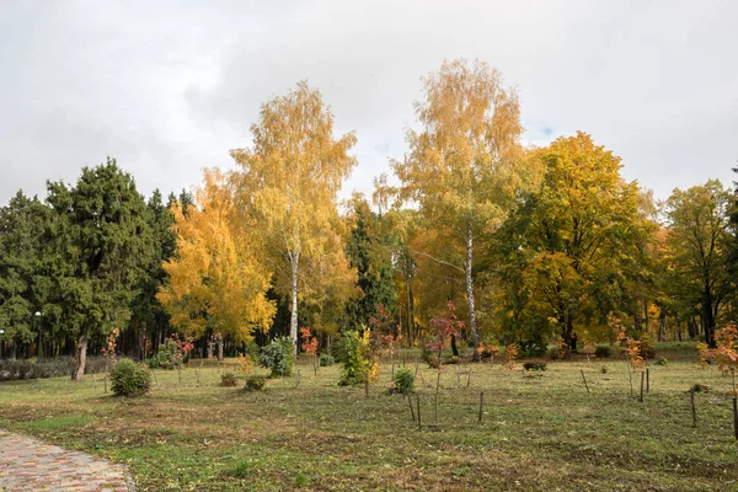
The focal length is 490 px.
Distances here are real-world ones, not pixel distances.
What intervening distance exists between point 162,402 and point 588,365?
1635 cm

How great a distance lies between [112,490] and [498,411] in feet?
24.2

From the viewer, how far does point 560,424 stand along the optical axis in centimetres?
872

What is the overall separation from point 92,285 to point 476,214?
18.9 meters

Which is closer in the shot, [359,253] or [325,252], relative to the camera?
[325,252]

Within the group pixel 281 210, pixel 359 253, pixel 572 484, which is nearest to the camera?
pixel 572 484

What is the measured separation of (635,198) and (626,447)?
21374 mm

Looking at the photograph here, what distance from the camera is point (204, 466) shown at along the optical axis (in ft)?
21.5

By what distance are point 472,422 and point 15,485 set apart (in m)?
7.03

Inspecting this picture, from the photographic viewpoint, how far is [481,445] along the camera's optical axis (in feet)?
24.0

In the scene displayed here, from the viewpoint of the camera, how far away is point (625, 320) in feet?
75.4

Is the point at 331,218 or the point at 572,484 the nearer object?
the point at 572,484

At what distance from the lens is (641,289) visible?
2527 centimetres

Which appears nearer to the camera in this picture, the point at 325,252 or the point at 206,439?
the point at 206,439

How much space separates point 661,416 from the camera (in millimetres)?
9250

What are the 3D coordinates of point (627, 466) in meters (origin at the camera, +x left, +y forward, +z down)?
(-3.28, 6.17, 2.80)

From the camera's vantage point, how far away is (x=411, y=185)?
24.1 m

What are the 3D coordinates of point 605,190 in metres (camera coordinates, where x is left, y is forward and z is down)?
(-12.56, 25.84, -2.97)

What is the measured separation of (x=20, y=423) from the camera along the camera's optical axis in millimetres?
10680

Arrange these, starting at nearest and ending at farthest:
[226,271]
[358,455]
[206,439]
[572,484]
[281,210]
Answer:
[572,484] → [358,455] → [206,439] → [281,210] → [226,271]

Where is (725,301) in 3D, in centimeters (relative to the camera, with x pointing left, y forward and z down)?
(-2036, 2784, 320)

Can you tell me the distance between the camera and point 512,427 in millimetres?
8602

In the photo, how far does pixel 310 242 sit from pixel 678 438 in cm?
1811
